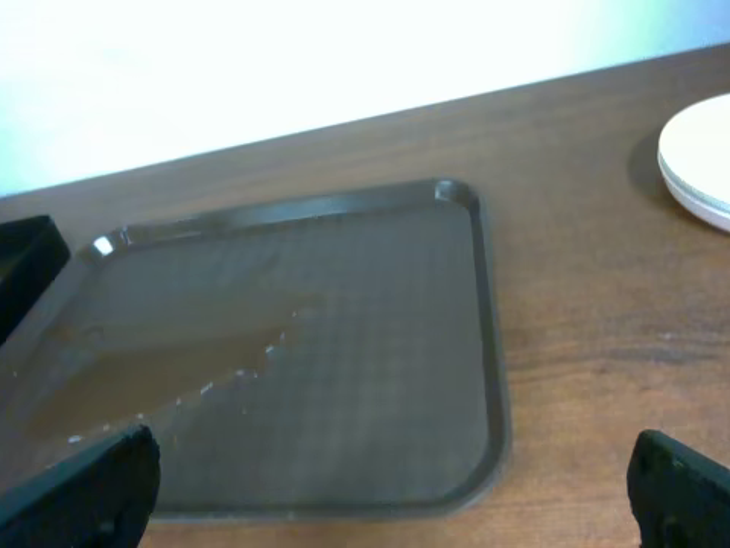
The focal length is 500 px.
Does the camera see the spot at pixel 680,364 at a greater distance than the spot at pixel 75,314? No
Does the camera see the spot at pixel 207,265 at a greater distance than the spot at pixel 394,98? No
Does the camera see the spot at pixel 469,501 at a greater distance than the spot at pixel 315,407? No
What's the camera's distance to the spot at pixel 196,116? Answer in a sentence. The camera is 637 mm from the spot at pixel 196,116.
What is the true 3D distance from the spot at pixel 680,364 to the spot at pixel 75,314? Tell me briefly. roughly 484 mm
